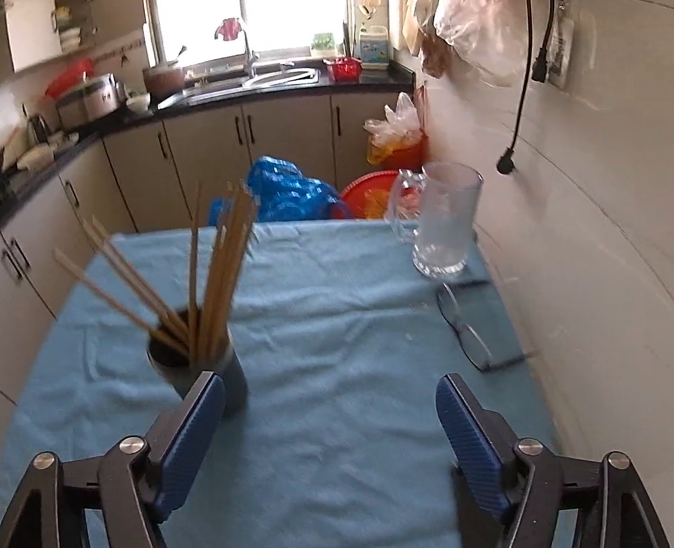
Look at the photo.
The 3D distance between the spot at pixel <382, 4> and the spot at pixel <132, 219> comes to 66.3 inches.
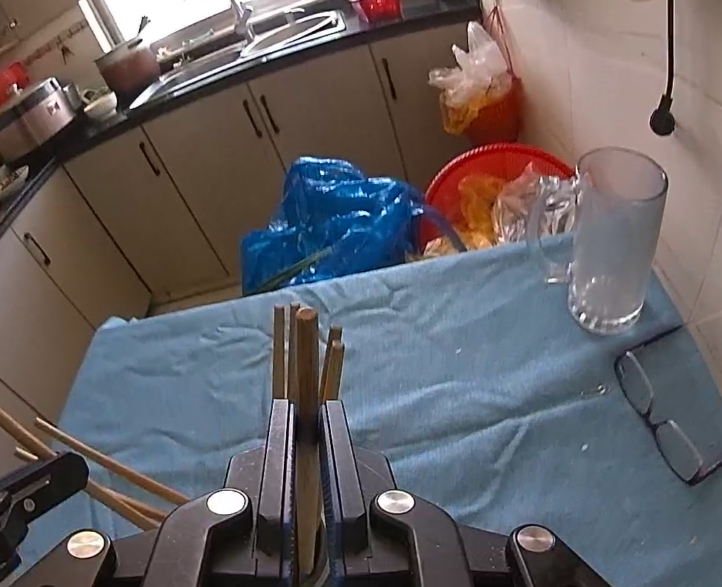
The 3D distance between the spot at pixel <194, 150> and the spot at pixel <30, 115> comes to 23.5 inches.
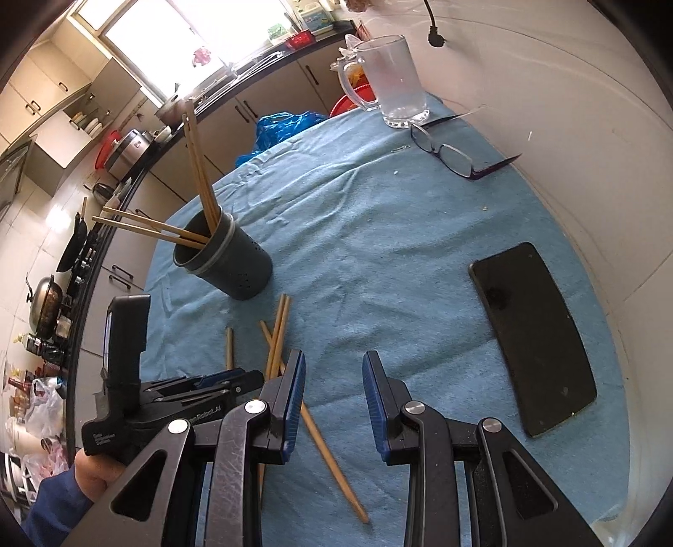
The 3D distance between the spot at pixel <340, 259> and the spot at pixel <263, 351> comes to 5.2 inches.
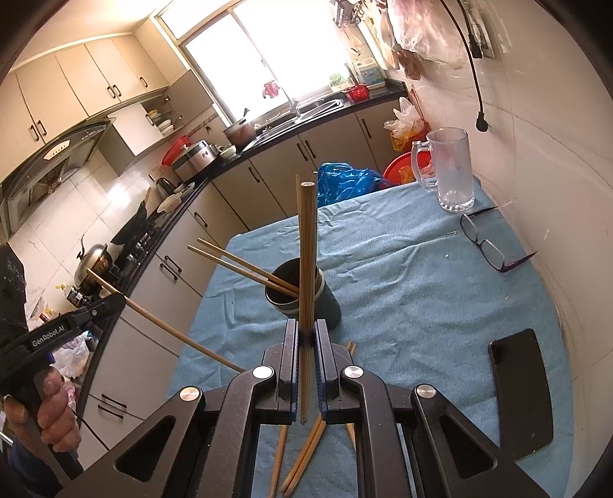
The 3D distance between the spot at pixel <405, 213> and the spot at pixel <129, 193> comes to 73.3 inches.
